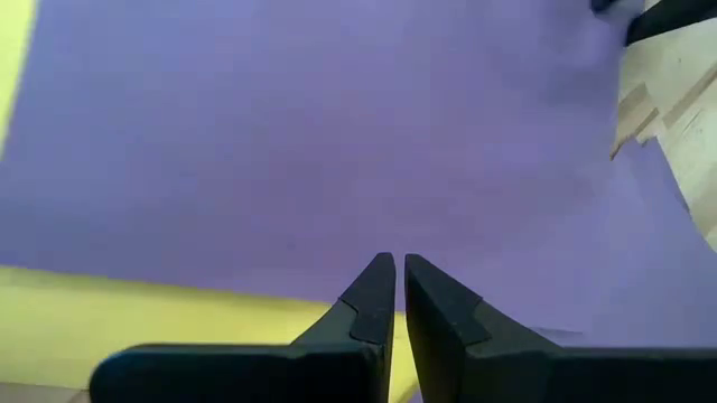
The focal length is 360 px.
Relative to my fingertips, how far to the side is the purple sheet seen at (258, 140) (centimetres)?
left by 5.8 centimeters
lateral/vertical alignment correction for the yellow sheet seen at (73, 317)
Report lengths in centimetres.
left by 13.1 centimeters, down by 4.0 centimeters
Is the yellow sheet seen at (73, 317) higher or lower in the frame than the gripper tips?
lower
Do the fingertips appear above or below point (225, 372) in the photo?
above
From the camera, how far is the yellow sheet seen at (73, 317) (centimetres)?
15.0 centimeters
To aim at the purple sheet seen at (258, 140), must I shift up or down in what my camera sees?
up
